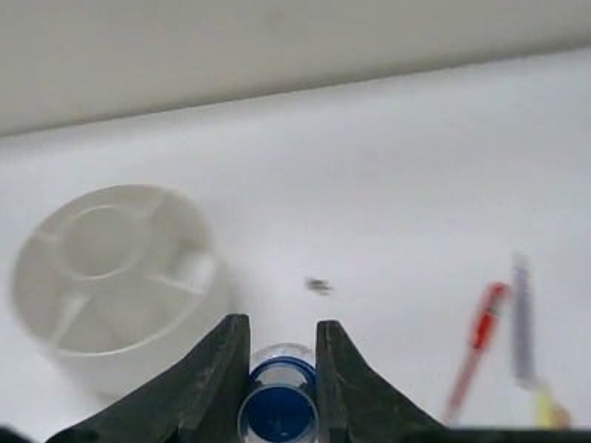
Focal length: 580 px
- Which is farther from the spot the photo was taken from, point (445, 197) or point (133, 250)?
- point (445, 197)
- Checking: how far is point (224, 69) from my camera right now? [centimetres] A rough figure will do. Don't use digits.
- sixty-four centimetres
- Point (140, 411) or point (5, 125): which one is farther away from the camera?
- point (5, 125)
